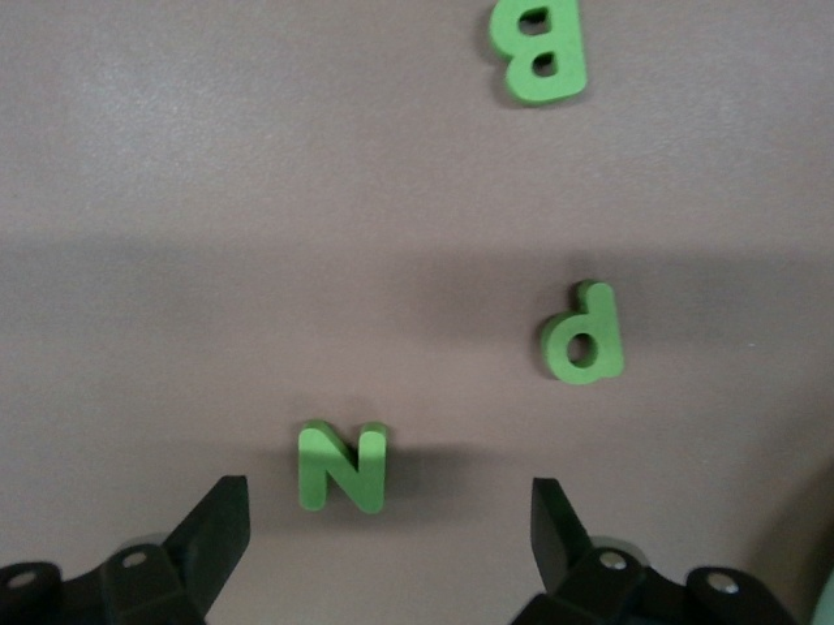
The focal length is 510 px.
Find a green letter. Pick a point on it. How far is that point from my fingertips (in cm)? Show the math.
Where the fingertips would meet: pixel (389, 508), depth: about 16.4 cm
Green letter: pixel (326, 456), depth: about 17.1 cm
Ahead = object depth - fingertip depth = 17.1 - 16.4 = 0.7 cm
Right of the fingertips: about -2.2 cm
Down from the fingertips: about -1.5 cm
Distance = sqrt(ahead^2 + right^2 + down^2) = sqrt(0.7^2 + (-2.2)^2 + (-1.5)^2) = 2.8 cm
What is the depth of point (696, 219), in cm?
16.2
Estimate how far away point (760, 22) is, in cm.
15.0
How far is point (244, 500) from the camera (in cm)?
14.9
